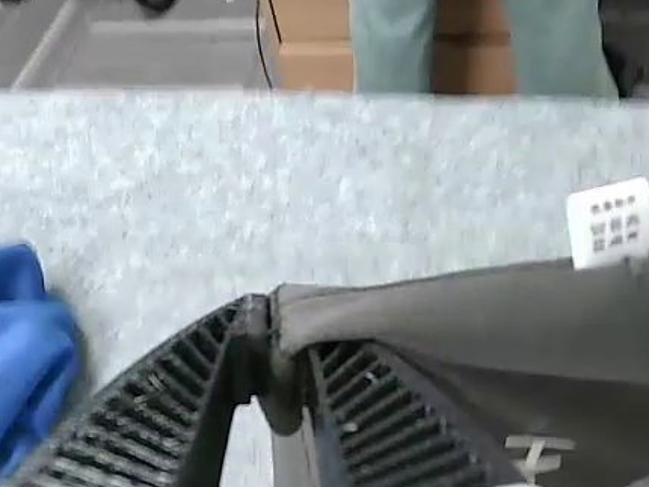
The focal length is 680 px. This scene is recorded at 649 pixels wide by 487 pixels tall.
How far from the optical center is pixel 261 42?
1.438 meters

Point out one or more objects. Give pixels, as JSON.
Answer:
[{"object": "small white sewn tag", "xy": [612, 220]}]

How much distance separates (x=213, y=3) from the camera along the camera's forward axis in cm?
158.7

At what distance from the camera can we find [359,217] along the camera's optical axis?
0.329m

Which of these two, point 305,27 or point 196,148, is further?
point 305,27

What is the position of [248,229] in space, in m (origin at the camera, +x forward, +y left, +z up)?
(0.333, 0.037, 0.007)

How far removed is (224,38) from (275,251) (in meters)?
1.294

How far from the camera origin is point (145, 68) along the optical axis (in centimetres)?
149.5

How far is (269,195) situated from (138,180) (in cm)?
7.4

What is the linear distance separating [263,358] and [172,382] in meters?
0.019

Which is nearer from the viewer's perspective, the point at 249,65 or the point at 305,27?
the point at 305,27

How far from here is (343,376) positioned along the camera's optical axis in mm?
107

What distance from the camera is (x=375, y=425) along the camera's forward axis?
94 millimetres

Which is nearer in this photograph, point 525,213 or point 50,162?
point 525,213

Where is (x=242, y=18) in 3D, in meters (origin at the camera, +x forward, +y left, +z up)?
(1.542, 0.189, 0.517)

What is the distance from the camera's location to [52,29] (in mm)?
1622

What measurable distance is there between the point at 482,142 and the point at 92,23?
150.2 cm

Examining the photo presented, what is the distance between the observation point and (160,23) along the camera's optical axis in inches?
62.04
